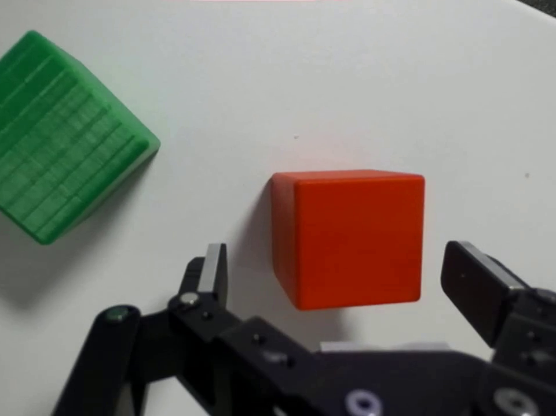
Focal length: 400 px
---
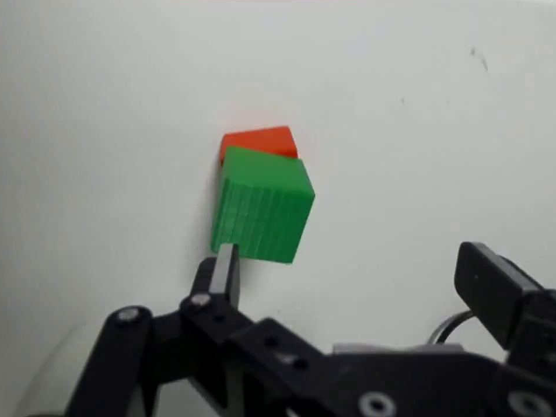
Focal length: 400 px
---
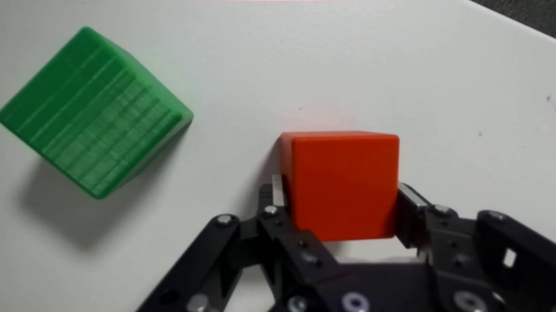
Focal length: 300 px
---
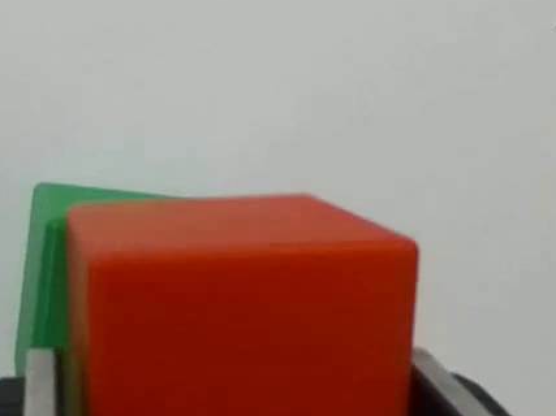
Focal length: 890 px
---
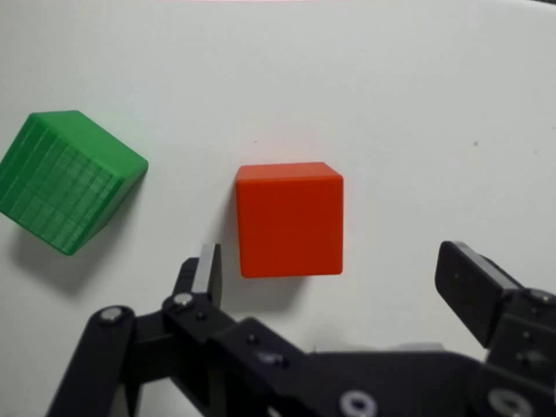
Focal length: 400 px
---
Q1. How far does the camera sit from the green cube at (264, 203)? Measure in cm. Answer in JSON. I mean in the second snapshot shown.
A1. {"value_cm": 21.3}

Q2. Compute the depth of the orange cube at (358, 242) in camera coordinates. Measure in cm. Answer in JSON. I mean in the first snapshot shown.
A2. {"value_cm": 14.5}

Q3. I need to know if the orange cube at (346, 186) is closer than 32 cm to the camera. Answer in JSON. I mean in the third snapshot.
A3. {"value": true}

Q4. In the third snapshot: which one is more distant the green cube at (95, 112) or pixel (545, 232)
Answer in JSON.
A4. {"value": "pixel (545, 232)"}

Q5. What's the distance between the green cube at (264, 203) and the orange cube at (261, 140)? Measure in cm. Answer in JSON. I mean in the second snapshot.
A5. {"value_cm": 7.4}

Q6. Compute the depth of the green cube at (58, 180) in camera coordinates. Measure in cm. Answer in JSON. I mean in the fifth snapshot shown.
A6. {"value_cm": 17.1}

